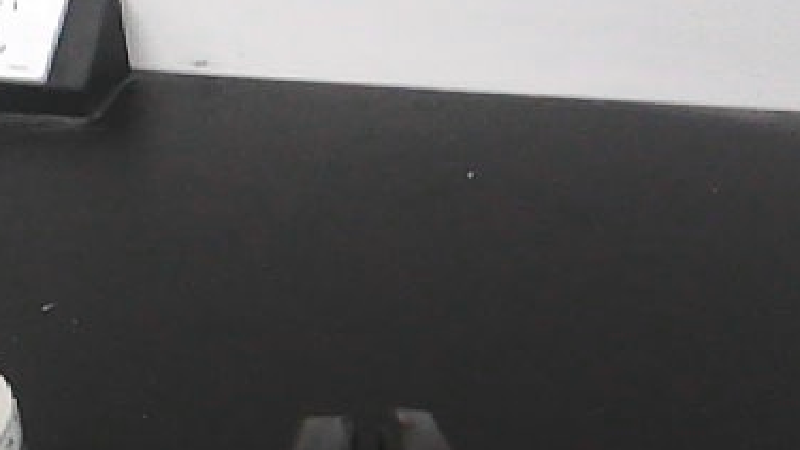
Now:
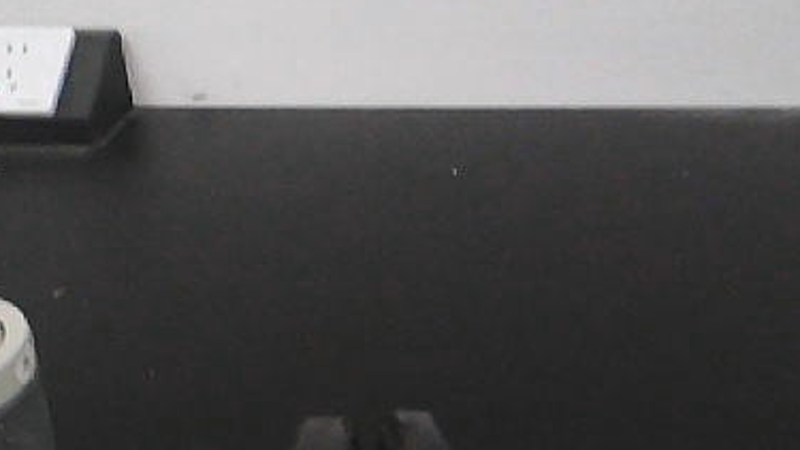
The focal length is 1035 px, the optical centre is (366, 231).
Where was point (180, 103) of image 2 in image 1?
[180, 69]
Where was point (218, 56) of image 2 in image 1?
[223, 20]
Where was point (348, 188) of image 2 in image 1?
[358, 186]
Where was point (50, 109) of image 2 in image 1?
[41, 77]
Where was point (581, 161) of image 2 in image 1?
[605, 164]
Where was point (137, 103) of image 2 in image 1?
[135, 66]
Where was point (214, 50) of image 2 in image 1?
[219, 13]
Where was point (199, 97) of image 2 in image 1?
[201, 63]
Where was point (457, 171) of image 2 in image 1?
[474, 171]
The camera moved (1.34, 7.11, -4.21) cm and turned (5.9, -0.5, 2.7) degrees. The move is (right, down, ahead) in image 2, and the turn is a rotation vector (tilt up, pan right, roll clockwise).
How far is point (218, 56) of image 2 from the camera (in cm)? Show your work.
Same point in image 1: (223, 20)
Lens distortion: small
Corrected for the turn = (223, 20) rotated by (-5.9, 0.5, -2.7) degrees = (227, 136)
Parallax in y = 136 - 56 = 80 px
Pixels from centre = 136 - 231 = -95 px
Depth = (focal length * move down - pixels from centre * move ahead) / parallax = (1035 * 7.11 - (-95) * (-4.21)) / 80 = (7358.85 - 399.95) / 80 = 6958.9 / 80 = 87.0 cm
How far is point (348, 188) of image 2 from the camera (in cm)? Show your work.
Same point in image 1: (358, 186)
Lens distortion: small
Corrected for the turn = (358, 186) rotated by (-5.9, 0.5, -2.7) degrees = (367, 293)
Parallax in y = 293 - 188 = 105 px
Pixels from centre = 293 - 231 = 62 px
Depth = (focal length * move down - pixels from centre * move ahead) / parallax = (1035 * 7.11 - 62 * (-4.21)) / 105 = (7358.85 - (-261.02)) / 105 = 7619.87 / 105 = 72.6 cm
